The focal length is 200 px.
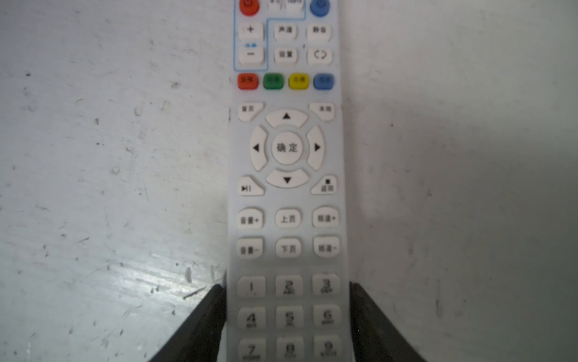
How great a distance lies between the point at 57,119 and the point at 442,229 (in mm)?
195

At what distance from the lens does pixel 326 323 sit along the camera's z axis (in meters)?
0.078

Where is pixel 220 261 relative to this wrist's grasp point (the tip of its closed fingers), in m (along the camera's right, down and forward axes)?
(-0.032, -0.013, 0.004)

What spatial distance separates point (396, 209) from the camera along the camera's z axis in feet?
0.338

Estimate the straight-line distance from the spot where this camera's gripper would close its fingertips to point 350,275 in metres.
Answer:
0.033

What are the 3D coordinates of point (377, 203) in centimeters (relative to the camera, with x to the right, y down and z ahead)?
(4.5, 1.2, 10.3)

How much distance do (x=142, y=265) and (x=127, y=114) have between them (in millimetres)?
68

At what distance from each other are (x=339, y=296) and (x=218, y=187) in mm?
69

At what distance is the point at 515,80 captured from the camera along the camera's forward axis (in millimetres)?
108

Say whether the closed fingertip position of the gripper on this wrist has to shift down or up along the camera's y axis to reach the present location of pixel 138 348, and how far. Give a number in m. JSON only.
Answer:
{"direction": "down", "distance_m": 0.024}

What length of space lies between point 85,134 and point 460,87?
18.9 centimetres

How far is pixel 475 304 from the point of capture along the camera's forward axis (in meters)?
0.103

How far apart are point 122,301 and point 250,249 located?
2.80 inches

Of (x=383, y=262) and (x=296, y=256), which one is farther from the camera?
(x=383, y=262)

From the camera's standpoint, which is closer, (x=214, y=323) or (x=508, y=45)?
(x=214, y=323)

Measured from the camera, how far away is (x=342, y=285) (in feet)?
0.260

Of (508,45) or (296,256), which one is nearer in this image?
(296,256)

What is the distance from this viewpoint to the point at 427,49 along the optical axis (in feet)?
0.350

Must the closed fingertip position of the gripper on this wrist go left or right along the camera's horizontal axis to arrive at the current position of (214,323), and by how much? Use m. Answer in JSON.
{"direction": "left", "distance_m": 0.027}

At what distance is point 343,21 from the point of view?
0.346ft

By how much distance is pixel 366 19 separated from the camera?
106mm

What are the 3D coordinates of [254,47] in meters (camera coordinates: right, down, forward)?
(-0.014, -0.052, 0.086)

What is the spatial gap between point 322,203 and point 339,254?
20 mm

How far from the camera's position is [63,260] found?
0.309ft

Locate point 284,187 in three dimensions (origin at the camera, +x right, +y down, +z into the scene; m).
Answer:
(-0.002, 0.004, 0.082)
